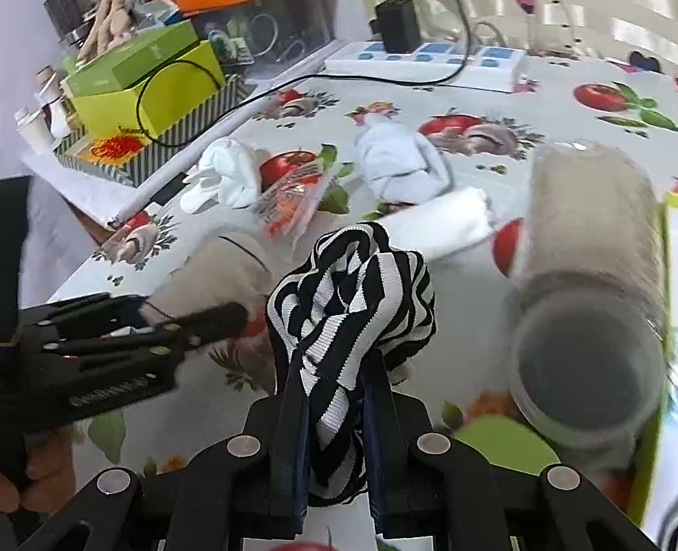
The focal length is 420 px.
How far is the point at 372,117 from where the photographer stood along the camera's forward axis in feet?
1.057

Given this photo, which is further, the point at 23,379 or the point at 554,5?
the point at 554,5

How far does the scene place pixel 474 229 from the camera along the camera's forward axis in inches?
10.66

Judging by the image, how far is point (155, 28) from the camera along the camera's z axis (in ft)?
1.836

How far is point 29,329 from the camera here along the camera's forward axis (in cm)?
18.1

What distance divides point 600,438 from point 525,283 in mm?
86

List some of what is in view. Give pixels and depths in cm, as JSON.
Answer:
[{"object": "black-and-white striped cloth", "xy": [348, 298], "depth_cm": 11.4}]

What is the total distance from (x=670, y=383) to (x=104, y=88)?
662mm

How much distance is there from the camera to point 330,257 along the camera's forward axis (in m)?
0.122

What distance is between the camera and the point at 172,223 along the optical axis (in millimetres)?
394

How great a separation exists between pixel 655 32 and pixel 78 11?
3.778 feet

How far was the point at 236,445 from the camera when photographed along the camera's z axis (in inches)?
3.04

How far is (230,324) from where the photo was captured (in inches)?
8.74

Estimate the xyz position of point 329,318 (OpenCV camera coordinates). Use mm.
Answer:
(-2, 11, 110)

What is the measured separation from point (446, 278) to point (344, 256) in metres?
0.164

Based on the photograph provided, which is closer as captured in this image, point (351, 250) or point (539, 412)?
point (351, 250)

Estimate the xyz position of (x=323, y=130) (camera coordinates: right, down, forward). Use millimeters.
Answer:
(-16, -155, 434)

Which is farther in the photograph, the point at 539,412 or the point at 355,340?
the point at 539,412
